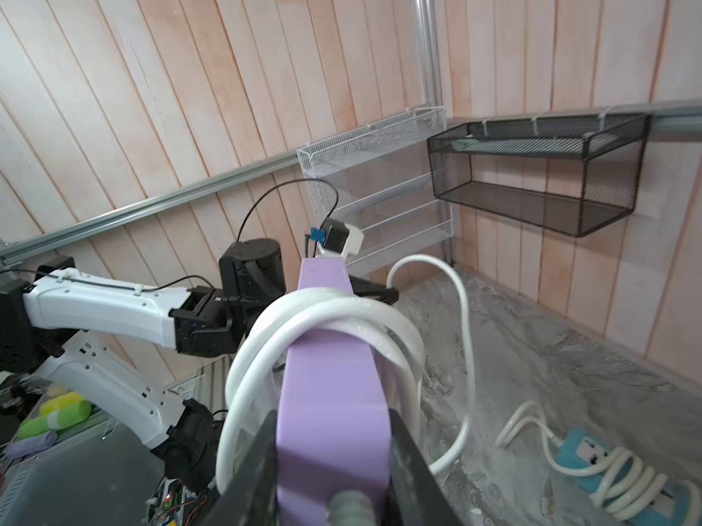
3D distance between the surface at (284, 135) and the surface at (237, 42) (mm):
190
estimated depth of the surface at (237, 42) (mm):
599
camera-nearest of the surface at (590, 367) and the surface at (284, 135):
surface at (590, 367)
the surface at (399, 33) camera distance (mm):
720
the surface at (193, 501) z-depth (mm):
494
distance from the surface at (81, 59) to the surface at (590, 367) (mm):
1060
